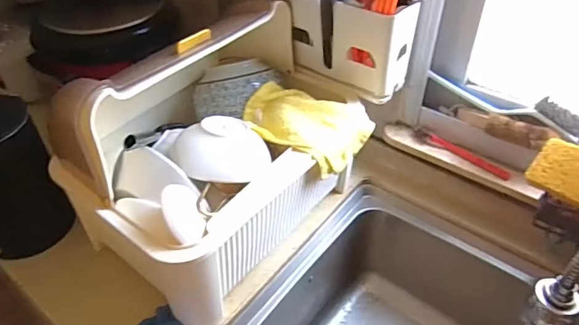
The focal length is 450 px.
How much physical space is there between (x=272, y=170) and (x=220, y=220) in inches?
4.25

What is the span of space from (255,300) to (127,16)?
1.754 ft

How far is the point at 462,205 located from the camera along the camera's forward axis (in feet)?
2.76

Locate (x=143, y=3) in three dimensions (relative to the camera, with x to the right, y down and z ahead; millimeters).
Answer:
(-269, -292, 807)

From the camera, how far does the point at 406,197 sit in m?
0.89

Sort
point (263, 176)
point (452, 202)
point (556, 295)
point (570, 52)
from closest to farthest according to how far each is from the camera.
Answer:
point (556, 295) → point (263, 176) → point (570, 52) → point (452, 202)

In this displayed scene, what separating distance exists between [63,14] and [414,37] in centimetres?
60.2

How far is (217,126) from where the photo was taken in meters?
0.63

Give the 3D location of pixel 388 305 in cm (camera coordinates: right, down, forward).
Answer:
(19.8, 28.7, 93.2)

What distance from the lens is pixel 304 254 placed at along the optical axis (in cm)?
77.2

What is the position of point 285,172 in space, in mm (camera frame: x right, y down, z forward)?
(-6, 14, 628)

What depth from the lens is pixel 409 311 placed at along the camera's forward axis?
0.92m

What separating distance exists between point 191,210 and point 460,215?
1.701 ft

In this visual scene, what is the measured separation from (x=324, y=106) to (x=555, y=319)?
40.1cm

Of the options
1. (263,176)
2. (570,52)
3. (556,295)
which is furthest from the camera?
(570,52)

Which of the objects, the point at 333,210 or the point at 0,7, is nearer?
the point at 333,210

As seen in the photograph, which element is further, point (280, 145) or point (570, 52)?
point (570, 52)

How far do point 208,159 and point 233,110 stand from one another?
154 mm

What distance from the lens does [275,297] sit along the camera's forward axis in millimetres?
722

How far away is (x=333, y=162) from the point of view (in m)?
0.68

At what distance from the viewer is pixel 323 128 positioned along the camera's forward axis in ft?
2.25

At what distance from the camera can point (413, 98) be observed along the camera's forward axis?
0.81 meters

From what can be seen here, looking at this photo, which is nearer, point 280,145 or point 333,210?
point 280,145
